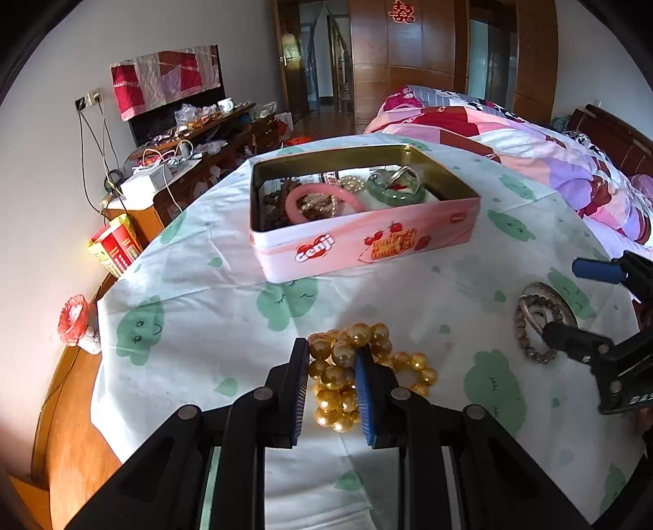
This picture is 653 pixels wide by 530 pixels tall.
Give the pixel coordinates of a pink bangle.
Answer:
(322, 191)

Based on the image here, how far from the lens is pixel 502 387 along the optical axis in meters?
0.12

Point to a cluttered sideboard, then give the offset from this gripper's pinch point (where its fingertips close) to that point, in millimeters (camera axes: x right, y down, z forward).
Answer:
(183, 155), offset (-714, -655, 841)

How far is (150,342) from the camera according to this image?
0.447 ft

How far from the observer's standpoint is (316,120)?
300.9 cm

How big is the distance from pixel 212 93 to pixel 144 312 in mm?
1875

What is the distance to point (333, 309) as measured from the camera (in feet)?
0.56

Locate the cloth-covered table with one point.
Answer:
[183,309]

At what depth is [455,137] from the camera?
0.53 meters

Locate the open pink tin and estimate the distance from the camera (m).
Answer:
(367, 244), 0.185 m

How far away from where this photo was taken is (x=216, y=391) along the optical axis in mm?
124

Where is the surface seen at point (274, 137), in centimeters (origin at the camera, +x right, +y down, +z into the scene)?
(-45.3, -118.3, 179.6)

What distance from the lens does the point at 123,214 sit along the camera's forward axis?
0.89 metres

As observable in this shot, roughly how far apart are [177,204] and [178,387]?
1.11m

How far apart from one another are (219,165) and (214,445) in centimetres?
160.9

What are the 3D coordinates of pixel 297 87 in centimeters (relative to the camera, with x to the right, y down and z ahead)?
(-43.7, -270.5, 271.2)

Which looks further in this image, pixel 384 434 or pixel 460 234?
pixel 460 234

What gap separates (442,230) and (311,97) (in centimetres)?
443.5

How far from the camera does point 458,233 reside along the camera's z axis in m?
0.20

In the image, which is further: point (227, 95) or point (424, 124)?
point (227, 95)

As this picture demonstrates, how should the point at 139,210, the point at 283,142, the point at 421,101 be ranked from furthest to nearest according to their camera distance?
the point at 283,142 → the point at 421,101 → the point at 139,210
